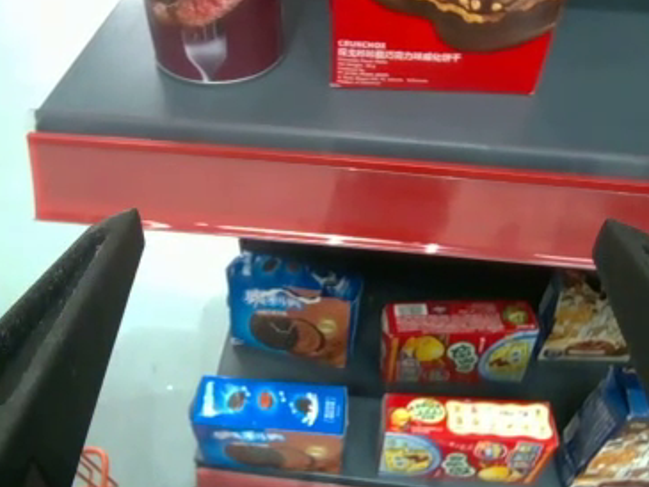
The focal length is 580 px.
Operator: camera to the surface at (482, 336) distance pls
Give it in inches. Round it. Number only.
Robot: 22
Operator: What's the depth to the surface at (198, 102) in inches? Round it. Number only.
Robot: 10
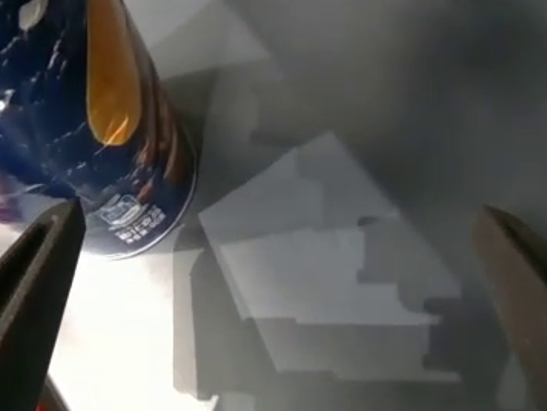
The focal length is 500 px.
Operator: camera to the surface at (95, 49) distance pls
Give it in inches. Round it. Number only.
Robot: 4
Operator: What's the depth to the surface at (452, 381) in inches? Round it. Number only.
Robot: 7
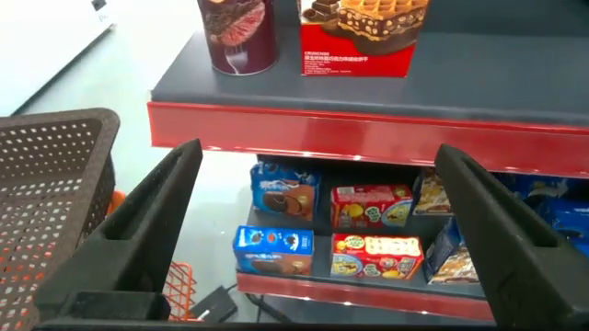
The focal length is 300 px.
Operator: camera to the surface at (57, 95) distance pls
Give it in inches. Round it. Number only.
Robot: 73
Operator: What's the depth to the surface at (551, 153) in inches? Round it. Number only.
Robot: 9
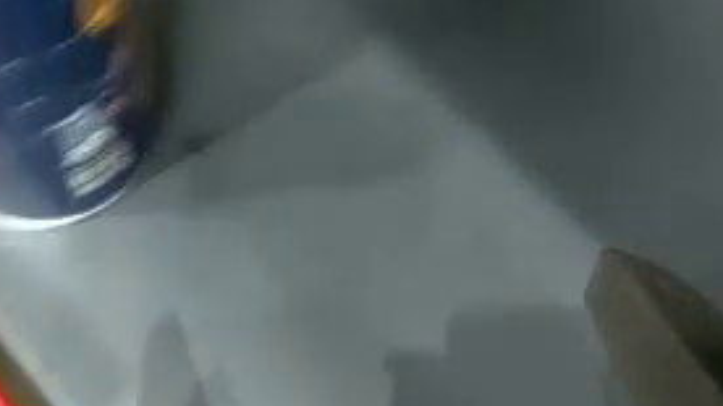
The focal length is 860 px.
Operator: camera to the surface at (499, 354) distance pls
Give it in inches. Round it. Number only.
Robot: 10
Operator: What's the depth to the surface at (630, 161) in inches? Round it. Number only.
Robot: 11
